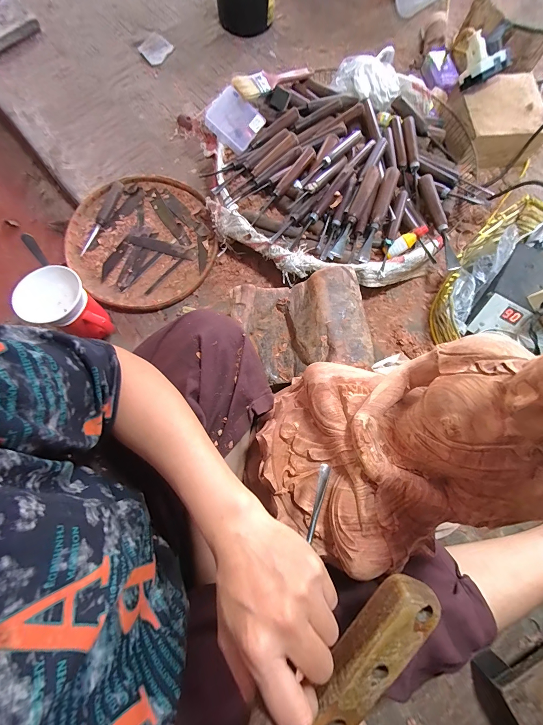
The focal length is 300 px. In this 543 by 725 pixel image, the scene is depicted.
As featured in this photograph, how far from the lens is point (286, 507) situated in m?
0.319

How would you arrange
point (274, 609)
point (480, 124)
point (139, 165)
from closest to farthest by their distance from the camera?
point (274, 609) < point (480, 124) < point (139, 165)

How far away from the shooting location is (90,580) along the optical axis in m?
0.204

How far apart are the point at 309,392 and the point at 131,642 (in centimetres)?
27.7

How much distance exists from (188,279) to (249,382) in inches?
12.44

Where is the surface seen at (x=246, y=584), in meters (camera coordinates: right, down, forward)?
(-0.017, 0.151, 0.201)

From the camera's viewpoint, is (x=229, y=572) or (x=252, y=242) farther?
(x=252, y=242)

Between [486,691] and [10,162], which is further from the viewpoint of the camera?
[10,162]

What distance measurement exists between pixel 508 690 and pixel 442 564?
176 millimetres

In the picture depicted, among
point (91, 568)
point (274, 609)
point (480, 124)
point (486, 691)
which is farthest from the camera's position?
point (480, 124)

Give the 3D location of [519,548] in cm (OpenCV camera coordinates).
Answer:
(31.9, 23.9, 38.2)

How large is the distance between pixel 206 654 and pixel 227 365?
29.5 cm

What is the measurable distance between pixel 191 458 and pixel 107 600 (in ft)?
0.353

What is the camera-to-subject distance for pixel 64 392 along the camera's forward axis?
9.46 inches

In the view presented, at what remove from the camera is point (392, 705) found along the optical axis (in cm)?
39.9

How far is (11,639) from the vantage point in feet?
0.549

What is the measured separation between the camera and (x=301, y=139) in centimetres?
57.1

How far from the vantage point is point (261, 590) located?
195mm

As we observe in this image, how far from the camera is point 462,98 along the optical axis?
57.7 centimetres

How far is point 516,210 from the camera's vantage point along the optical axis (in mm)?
492

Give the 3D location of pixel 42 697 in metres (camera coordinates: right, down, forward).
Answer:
(-0.124, 0.181, 0.160)

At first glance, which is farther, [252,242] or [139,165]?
[139,165]

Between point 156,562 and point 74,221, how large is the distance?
0.643m
